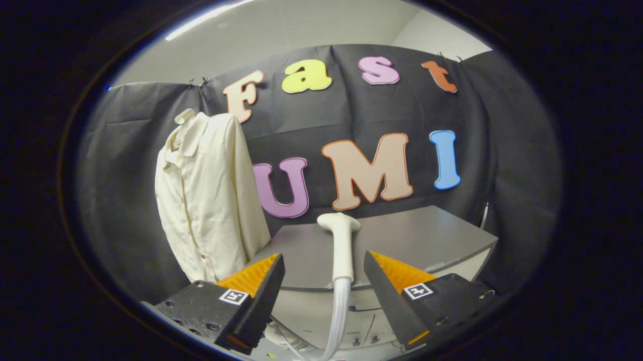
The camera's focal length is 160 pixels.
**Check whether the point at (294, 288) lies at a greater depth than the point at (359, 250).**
No.

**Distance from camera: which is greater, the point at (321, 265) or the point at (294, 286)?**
point at (321, 265)

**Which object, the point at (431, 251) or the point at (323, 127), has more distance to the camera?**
point at (323, 127)

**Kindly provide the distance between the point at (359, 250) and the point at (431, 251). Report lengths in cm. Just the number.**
17.0

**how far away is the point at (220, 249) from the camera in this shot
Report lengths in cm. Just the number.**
29.6

